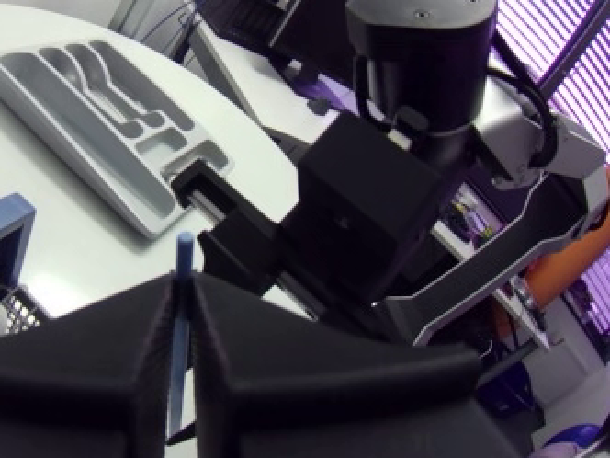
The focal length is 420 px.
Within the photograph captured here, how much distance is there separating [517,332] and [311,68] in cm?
150.8

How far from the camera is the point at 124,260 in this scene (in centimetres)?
46.7

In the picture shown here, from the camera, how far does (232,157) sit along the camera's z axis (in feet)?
2.65

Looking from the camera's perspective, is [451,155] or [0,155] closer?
[451,155]

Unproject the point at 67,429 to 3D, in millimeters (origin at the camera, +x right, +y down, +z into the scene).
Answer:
(-23, 23, 36)

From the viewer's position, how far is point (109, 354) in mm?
47

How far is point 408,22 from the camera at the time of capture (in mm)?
134

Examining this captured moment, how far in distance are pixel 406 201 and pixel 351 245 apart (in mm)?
38

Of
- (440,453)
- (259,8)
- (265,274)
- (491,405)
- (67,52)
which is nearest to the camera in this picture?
(440,453)

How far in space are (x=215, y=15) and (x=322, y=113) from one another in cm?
49.6

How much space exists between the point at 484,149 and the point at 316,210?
9.2 centimetres

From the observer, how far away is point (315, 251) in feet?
0.55

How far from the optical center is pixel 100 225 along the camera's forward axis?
0.47 metres

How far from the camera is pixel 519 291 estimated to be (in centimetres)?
173.4

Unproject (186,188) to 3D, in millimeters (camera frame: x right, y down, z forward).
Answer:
(-57, -19, 196)

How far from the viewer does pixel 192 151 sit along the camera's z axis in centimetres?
66.9

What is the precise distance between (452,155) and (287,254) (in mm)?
87

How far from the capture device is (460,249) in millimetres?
1515

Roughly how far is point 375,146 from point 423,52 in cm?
4.2

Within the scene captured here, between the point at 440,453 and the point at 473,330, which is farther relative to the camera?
the point at 473,330

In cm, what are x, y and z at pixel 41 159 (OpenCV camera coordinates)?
(-34.3, -8.8, 46.2)

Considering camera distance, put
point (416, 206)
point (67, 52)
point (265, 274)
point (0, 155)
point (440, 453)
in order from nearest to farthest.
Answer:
point (440, 453), point (416, 206), point (265, 274), point (0, 155), point (67, 52)

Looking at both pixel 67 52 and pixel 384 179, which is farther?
pixel 67 52
